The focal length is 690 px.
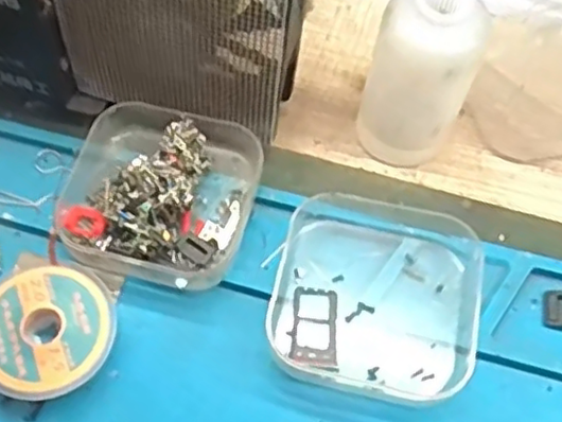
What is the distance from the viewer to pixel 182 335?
226 millimetres

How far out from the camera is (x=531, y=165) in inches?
10.77

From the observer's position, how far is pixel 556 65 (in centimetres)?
29.2

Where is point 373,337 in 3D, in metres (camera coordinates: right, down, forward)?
(0.030, 0.041, 0.223)

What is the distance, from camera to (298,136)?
0.275m

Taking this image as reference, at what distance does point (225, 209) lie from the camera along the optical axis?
0.242 meters

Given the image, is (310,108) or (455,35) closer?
(455,35)

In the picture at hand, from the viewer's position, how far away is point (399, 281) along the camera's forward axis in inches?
9.25

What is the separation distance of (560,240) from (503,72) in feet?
0.245

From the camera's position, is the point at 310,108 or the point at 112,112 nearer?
the point at 112,112

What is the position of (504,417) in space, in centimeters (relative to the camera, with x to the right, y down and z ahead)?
(6.9, 6.4, 21.7)

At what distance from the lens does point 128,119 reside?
10.03 inches

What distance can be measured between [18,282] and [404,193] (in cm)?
14.1

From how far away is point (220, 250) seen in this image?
0.764 ft

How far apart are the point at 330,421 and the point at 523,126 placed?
14.4 centimetres

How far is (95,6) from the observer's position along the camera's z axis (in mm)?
223

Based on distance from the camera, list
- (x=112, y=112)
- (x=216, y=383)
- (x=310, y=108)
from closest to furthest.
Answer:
1. (x=216, y=383)
2. (x=112, y=112)
3. (x=310, y=108)

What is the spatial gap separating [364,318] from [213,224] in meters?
0.060

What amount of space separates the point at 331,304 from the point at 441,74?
8.2 cm

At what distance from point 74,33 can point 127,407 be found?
0.422 ft

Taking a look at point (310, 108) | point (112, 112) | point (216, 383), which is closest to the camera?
point (216, 383)

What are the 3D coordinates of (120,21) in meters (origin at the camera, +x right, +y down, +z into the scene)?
(-0.053, -0.063, 0.227)

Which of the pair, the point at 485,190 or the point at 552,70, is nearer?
the point at 485,190
